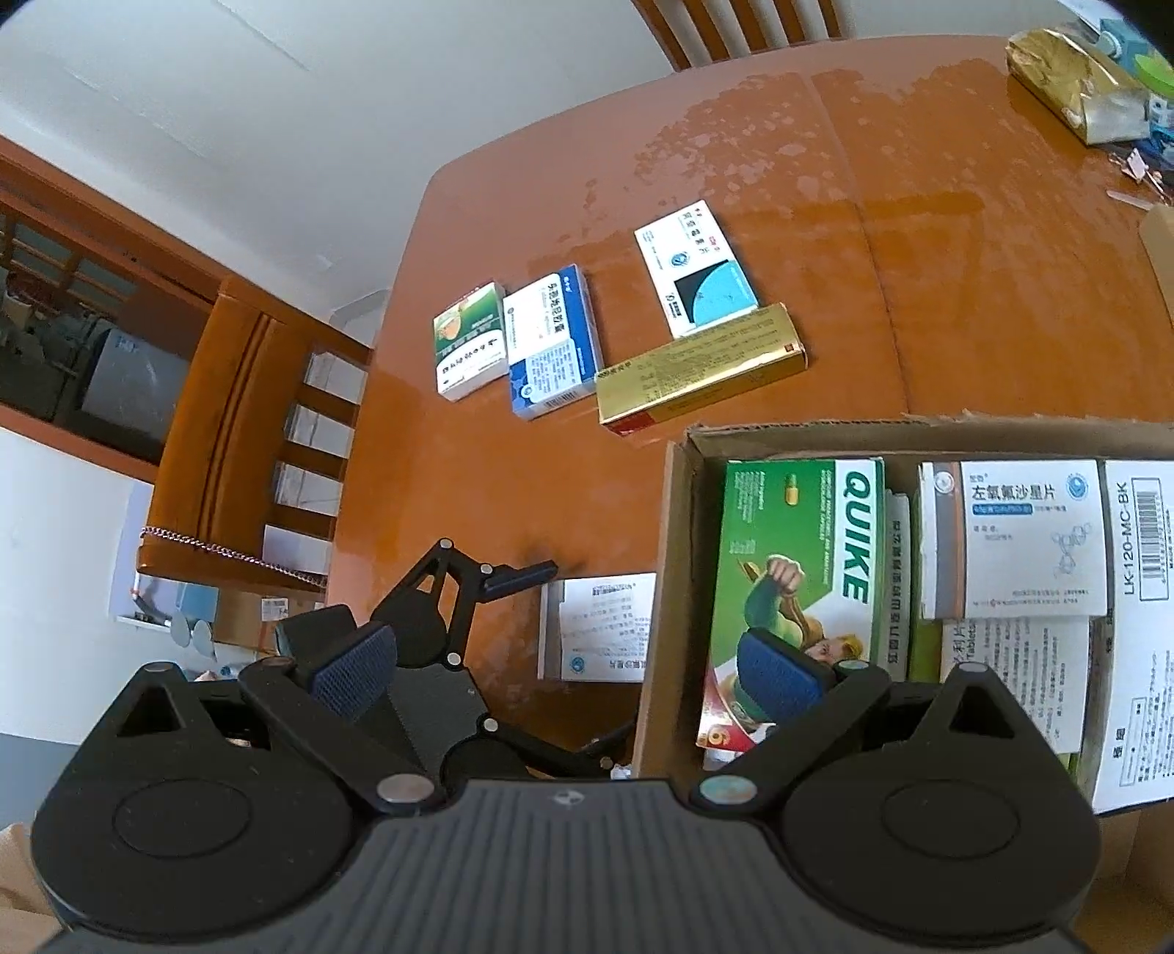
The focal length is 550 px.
Q: Would the cardboard carton at pixel (919, 442) sit on the left once the photo is rotated through 180 degrees?
A: Yes.
Q: To centre the cardboard carton at pixel (919, 442) in the frame, would a left or right pan of the camera help?
A: Right.
